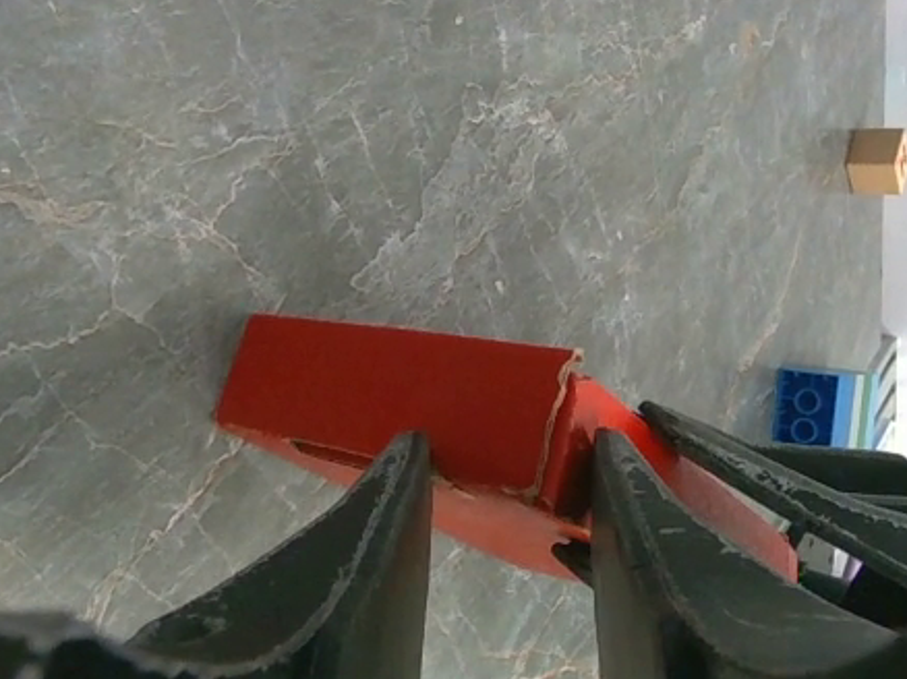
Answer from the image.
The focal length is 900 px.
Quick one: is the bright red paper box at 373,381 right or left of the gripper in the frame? Left.
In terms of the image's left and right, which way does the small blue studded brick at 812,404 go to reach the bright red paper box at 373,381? Left.
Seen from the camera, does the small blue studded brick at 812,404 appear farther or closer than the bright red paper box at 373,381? Farther.
